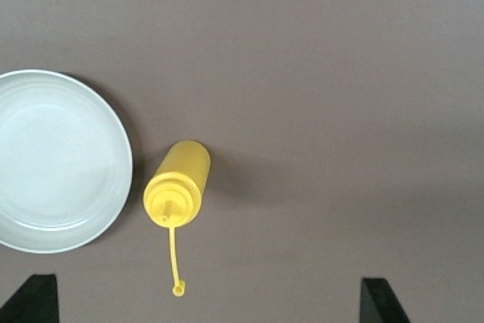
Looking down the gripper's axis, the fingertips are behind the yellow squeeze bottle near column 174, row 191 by 24.6 centimeters.
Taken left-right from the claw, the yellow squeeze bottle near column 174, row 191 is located 4.6 centimeters to the left.
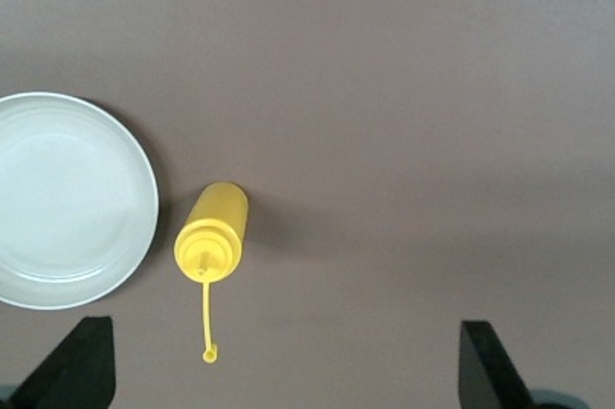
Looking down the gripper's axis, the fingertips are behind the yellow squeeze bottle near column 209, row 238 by 24.5 centimeters.
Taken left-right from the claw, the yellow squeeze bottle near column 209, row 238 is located 7.1 centimeters to the left.
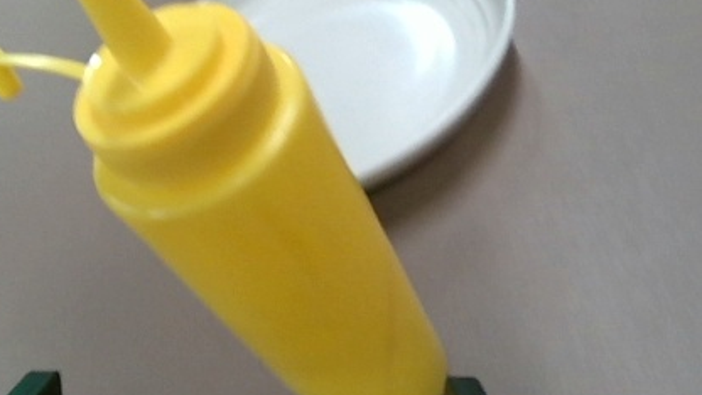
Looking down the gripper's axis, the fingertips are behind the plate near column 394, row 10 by 19.9 centimeters.
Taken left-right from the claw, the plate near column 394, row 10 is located 6.1 centimeters to the right.
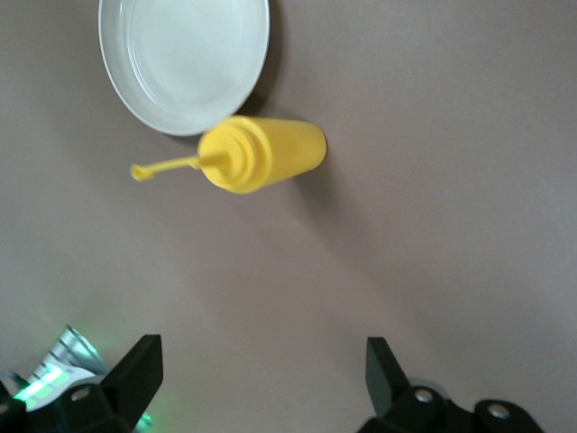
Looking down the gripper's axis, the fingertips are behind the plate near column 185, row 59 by 22.5 centimeters.
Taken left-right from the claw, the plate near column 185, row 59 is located 9.8 centimeters to the left.
